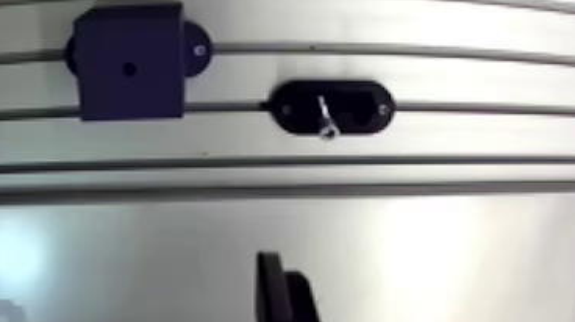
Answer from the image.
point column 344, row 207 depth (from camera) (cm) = 53.8
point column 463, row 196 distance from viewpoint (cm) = 55.0
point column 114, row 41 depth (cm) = 39.6
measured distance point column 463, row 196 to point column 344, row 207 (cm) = 11.6
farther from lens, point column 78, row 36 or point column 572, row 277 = point column 572, row 277
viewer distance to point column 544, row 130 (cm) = 54.8
